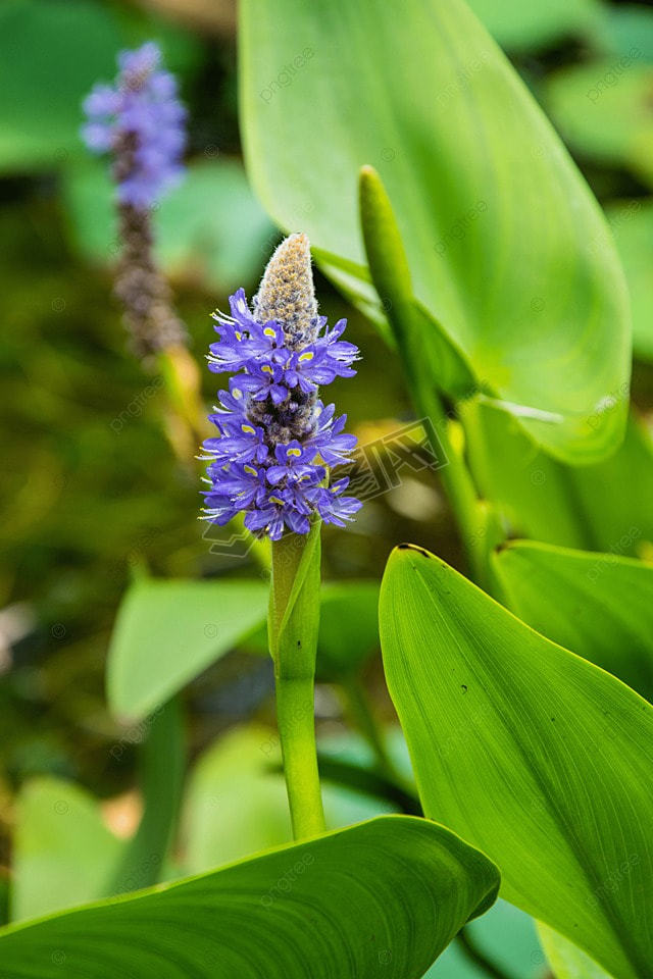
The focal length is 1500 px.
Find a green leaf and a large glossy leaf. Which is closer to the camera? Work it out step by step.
Green leaf: at (400, 301), depth ≈ 40.3 cm
Large glossy leaf: at (174, 637), depth ≈ 46.9 cm
Compare the depths: 40.3 < 46.9
Closer to the camera: green leaf
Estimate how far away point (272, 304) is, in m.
0.328
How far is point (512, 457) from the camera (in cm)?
51.3
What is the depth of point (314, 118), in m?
0.480
